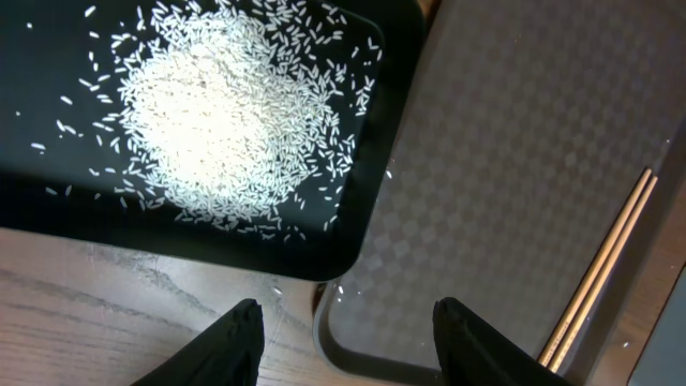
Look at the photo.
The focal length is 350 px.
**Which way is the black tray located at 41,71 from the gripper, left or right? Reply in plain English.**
With respect to the fingers, the black tray located at 41,71 is located on the left.

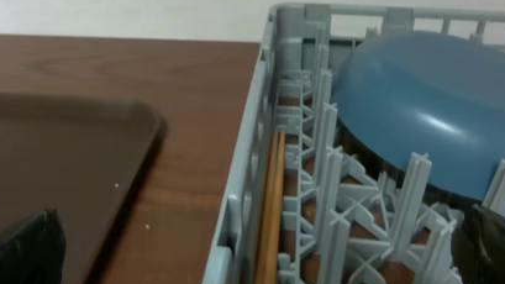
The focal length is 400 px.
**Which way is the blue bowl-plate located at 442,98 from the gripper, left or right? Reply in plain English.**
With respect to the fingers, the blue bowl-plate located at 442,98 is located on the right.

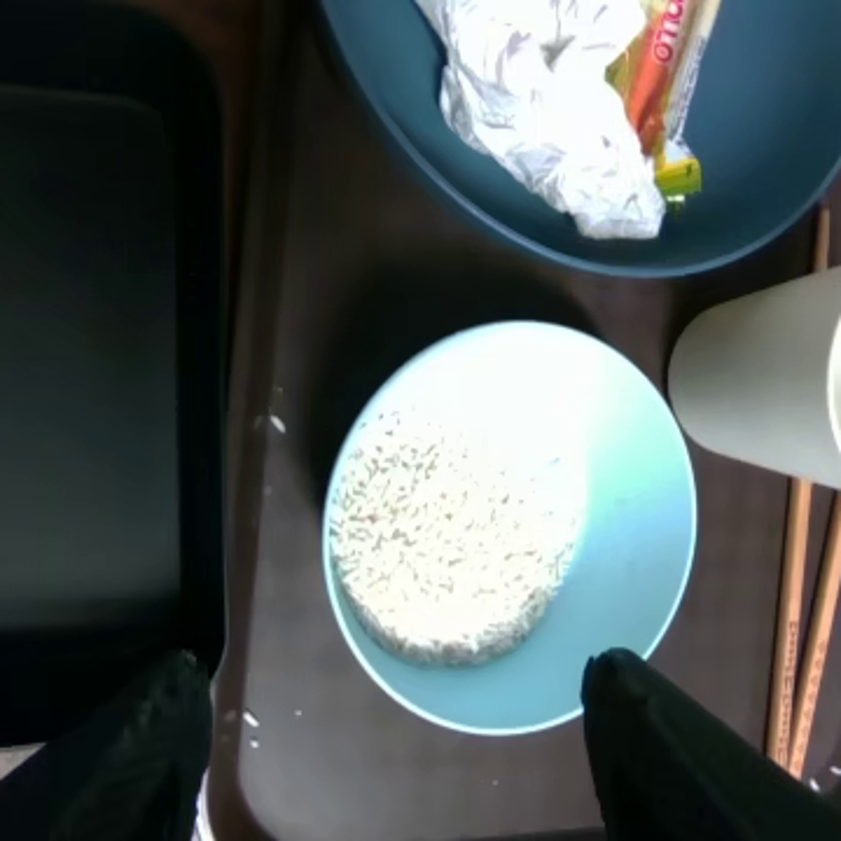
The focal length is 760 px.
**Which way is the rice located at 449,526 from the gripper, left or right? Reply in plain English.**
With respect to the fingers, the rice located at 449,526 is located on the right.

